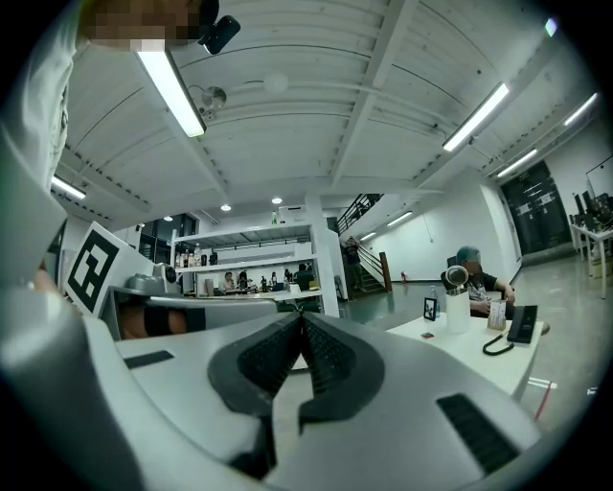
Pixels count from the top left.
The range offset of pixel <413, 175> beyond pixel <402, 135> is 0.99 meters.
Between pixel <260, 110> and pixel <189, 196>, the more distant from the lens is pixel <189, 196>.
Looking through the camera, pixel <410, 331> is about 0.70 meters away.
The camera's distance to pixel <290, 190> comes out to 2.42 meters.
From the viewpoint of this photo, pixel <237, 251> is 7.02 meters away.
Straight-line distance, pixel <402, 135> to pixel <290, 190>: 1.98 meters.
